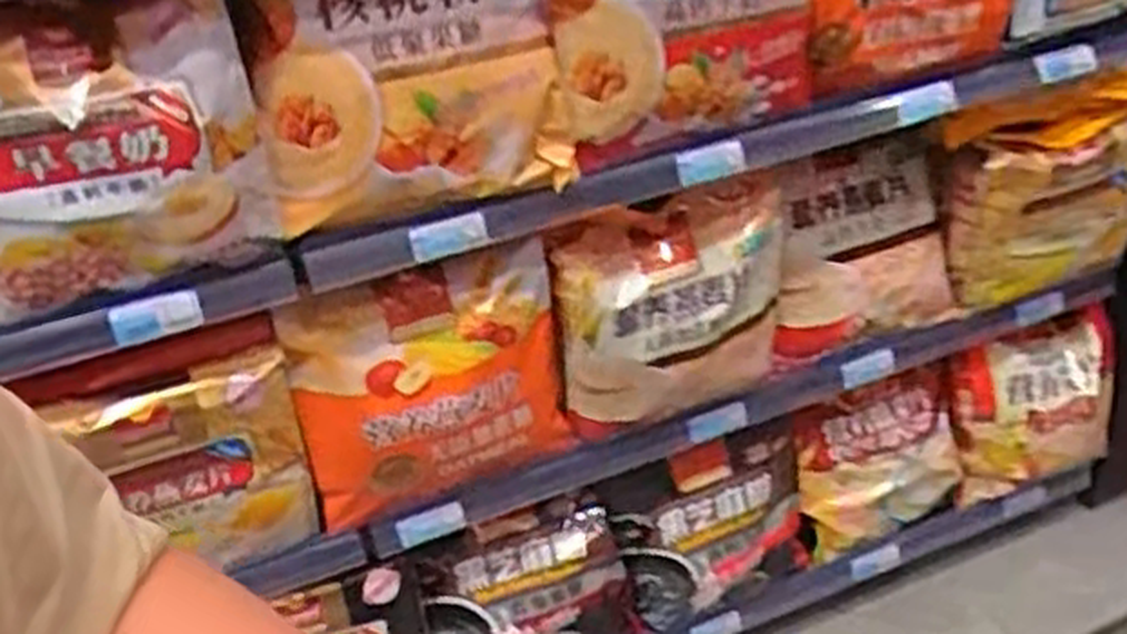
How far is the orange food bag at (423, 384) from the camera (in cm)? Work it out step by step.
Edge pixels: (299, 420), (557, 350)
Actual size ≈ 31.7 cm
Apparent size = √((557 - 299)² + (420 - 350)²) = 267 px
Focal length ≈ 1100 px
Depth = focal length · actual size / apparent size = 1100 · 31.7 / 267 = 130.6 cm
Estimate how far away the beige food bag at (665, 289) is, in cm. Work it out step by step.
Edge pixels: (560, 333), (781, 273)
Actual size ≈ 28.8 cm
Apparent size = √((781 - 560)² + (333 - 273)²) = 229 px
Depth = focal length · actual size / apparent size = 1100 · 28.8 / 229 = 138.3 cm
